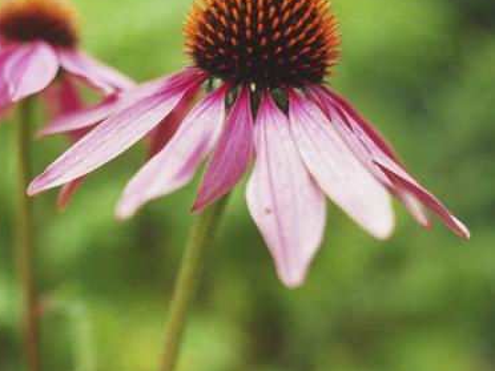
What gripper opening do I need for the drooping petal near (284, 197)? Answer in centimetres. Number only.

1.2

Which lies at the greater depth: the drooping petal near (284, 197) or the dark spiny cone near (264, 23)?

dark spiny cone

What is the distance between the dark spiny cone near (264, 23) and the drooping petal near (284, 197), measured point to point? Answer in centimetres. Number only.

5.4

